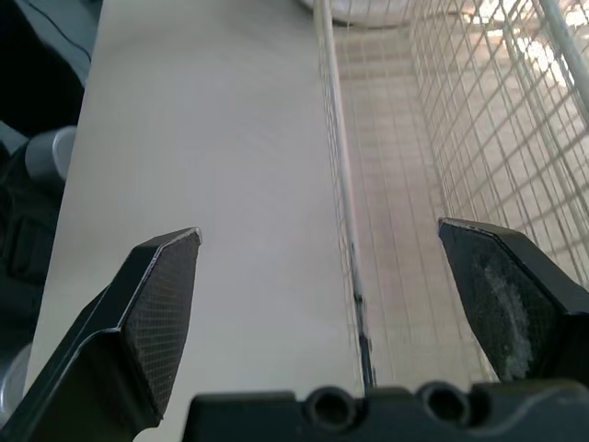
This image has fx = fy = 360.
> i need the depth for pixel (x=408, y=137)
Answer in m. Roughly is fine. Leave out the unit.
0.26
> For this image, determine the depth of pixel (x=231, y=53). Answer in m. Roughly is fine. Leave out the unit.
0.29
> Tell me the distance from the viewpoint to pixel (x=255, y=99). Answer in m. Roughly is fine. Leave out the unit.
0.28
> distance from camera to pixel (x=344, y=17) in m? Roughly is fine. Leave out the unit.
0.30
